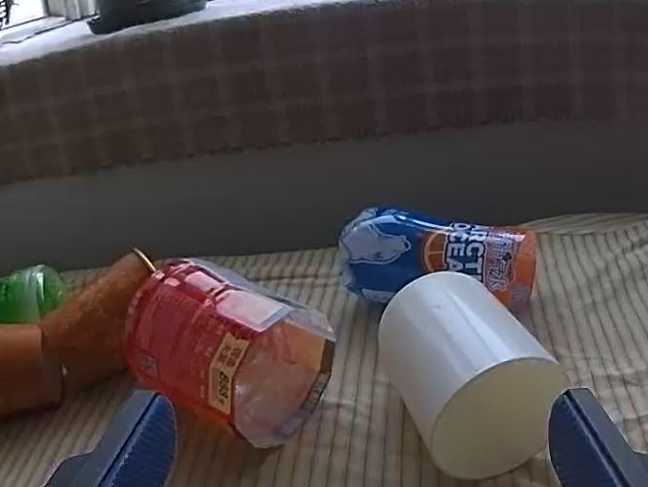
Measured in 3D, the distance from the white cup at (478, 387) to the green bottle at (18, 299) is three hundred ten millimetres.
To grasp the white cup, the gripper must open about sixty-eight millimetres.
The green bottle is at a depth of three hundred fifty-nine millimetres.
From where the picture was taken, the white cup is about two hundred forty-three millimetres away.
